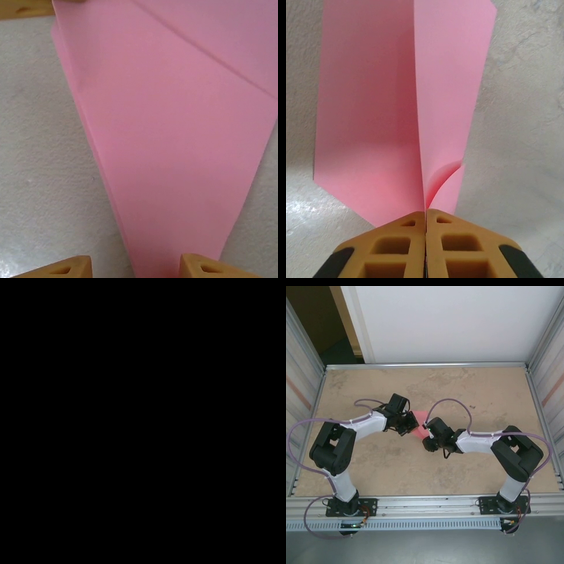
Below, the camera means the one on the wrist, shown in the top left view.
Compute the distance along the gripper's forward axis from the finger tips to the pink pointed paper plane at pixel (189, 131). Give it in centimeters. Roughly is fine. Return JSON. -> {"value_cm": 4}
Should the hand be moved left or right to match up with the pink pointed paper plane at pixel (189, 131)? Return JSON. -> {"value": "right"}
